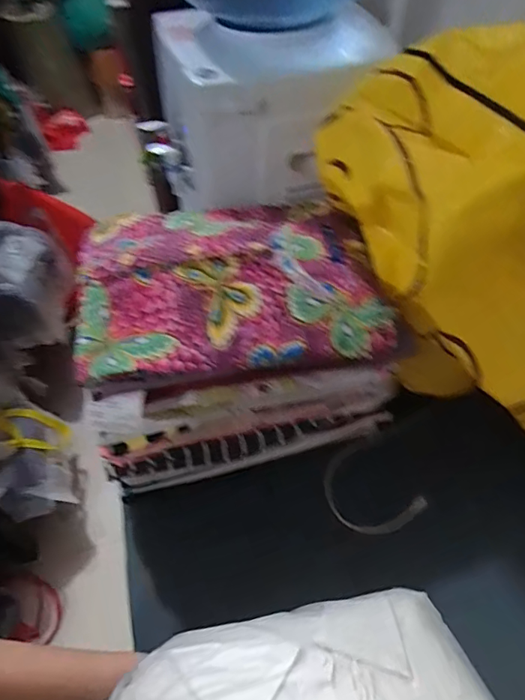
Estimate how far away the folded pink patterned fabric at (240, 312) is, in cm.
56.1
